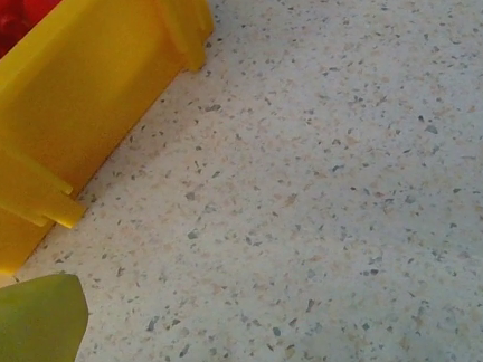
How far should the hand move laterally to line up with the yellow container at (31, 132)? Report lengths in metres. Round it.
left by 0.09 metres

on the wrist cam picture how far up or down is the yellow container at (31, 132) from where the fingers aim
Report lengths in metres. Round it.
up by 0.01 metres

In gripper-forward terms, how far away is the yellow container at (31, 132) from the tips? Report lengths in metres. Round it.
0.06 metres

